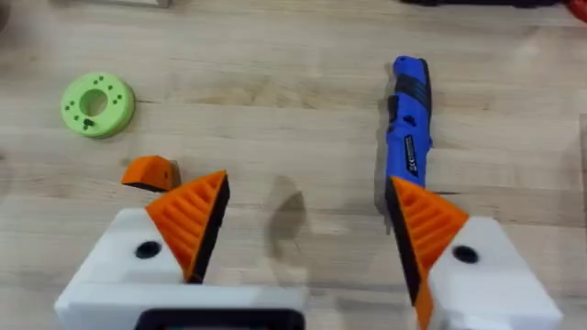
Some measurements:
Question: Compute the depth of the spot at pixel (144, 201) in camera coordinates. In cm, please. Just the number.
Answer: 43.2

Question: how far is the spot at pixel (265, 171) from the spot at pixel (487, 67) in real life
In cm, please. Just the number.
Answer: 33.4

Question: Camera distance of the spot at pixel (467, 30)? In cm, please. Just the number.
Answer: 47.0

